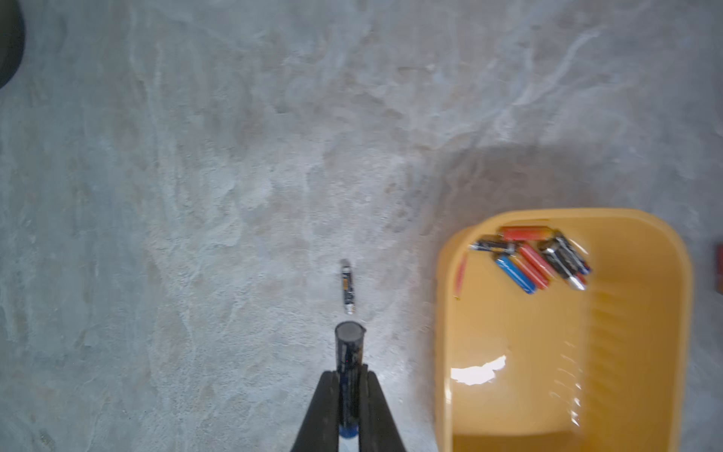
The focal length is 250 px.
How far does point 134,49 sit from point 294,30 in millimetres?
146

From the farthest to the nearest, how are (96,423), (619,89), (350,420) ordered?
(96,423) > (619,89) > (350,420)

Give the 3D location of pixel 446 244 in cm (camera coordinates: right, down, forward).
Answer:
(8.5, 0.9, 23.0)

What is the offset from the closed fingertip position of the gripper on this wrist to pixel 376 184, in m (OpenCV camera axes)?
(0.021, -0.093, 0.137)

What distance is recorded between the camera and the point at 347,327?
0.301 feet

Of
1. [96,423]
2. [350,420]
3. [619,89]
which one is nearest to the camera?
[350,420]

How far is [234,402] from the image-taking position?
0.256 meters

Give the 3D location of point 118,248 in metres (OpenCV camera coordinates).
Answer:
(-0.228, 0.013, 0.246)

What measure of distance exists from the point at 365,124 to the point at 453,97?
8.0 centimetres

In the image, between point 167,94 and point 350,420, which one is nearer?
point 350,420

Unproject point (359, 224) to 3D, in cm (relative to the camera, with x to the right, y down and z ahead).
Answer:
(0.5, -0.8, 23.6)

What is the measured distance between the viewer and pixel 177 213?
241 millimetres

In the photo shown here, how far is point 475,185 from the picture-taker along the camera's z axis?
0.229 metres

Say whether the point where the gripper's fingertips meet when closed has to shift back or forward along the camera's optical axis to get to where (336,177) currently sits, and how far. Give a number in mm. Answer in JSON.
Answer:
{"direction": "forward", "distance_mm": 138}

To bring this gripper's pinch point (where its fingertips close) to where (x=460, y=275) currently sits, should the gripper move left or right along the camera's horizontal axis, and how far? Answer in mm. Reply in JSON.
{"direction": "right", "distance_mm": 99}

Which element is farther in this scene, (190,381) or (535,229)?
(190,381)

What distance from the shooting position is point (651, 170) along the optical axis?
0.728ft

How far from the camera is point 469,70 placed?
22.0 centimetres

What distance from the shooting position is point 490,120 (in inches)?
8.78

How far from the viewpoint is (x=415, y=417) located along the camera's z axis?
9.85 inches

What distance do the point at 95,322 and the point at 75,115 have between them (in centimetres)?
18.7

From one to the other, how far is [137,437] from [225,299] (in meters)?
0.172

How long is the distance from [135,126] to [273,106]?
131mm

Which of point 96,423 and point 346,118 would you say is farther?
point 96,423

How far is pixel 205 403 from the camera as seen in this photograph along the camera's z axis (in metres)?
0.257

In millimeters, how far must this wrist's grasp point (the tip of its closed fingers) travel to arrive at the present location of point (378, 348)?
161

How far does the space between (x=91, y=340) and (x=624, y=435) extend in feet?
1.609
